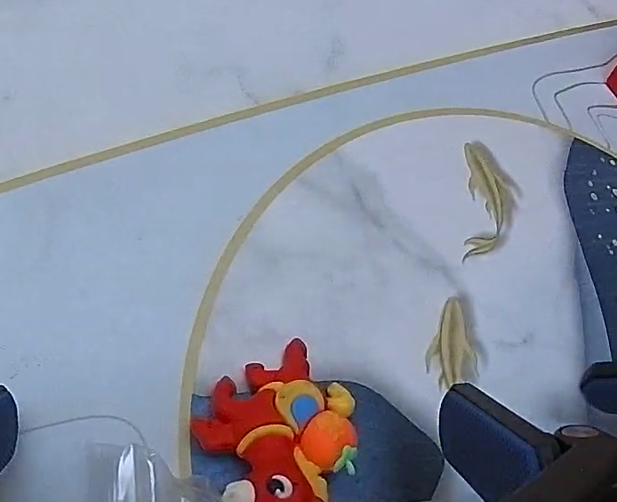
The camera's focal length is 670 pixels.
Which of these is closer to the viewer: the surface at (12, 295) or the spot at pixel (282, 458)?

It looks like the spot at pixel (282, 458) is nearer.

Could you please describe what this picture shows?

A colourful red animal-shaped toy with an orange round fruit-like part lies on a marble-patterned surface decorated with gold lines and fish, with dark gripper fingers at the edges and some clear plastic at the bottom.

Could you estimate how far the surface at (380, 485) is from the camera?

About 6.7 inches from the camera.

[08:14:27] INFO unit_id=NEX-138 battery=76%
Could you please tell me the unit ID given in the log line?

NEX-138

What's the camera depth reading for the surface at (149, 451)?

Estimated at 6.3 inches.

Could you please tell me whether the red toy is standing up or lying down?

The red toy is lying down on the surface.

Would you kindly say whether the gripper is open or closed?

The gripper is open.

